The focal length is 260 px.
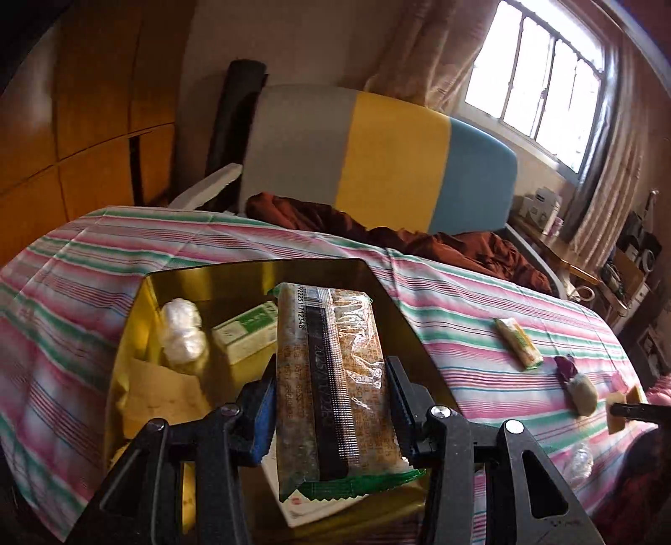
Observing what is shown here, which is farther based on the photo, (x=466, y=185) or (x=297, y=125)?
(x=466, y=185)

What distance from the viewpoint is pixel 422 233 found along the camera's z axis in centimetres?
48.4

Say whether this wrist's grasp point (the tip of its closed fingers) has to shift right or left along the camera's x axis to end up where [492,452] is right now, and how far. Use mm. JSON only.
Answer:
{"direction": "right", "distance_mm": 52}

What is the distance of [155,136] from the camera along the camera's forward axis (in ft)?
2.534

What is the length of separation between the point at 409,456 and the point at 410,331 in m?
0.183

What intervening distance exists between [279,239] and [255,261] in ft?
0.479

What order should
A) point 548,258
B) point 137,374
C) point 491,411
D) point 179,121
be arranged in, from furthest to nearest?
point 179,121, point 548,258, point 491,411, point 137,374

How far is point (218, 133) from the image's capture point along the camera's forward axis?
2.728ft

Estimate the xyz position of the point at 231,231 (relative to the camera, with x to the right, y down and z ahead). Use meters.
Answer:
(-0.180, -0.109, 0.423)

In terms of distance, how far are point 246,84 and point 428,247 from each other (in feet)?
3.215

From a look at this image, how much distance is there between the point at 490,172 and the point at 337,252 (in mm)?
875

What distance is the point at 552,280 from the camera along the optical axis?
64.8cm

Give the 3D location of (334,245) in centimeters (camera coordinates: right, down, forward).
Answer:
(0.1, -8.4, 44.6)

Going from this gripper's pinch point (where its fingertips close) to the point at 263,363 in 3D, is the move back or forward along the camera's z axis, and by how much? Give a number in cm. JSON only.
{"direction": "forward", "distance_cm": 11.6}

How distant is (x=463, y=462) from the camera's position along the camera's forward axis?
5.1 centimetres

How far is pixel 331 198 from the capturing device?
0.907 metres

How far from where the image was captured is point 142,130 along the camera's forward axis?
2.251 ft

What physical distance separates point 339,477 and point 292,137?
0.978m

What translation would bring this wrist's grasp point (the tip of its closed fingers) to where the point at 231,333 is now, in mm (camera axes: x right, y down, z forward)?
(-98, 4, 100)

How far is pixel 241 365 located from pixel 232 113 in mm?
1025

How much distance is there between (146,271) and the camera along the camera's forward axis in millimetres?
306

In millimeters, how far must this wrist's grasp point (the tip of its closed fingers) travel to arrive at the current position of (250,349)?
143

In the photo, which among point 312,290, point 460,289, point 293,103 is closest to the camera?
point 312,290

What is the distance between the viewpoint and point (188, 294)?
278 mm

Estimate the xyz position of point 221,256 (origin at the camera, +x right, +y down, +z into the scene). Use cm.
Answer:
(-17.3, -5.7, 36.9)

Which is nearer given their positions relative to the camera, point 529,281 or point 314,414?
point 314,414

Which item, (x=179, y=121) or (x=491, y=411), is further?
(x=179, y=121)
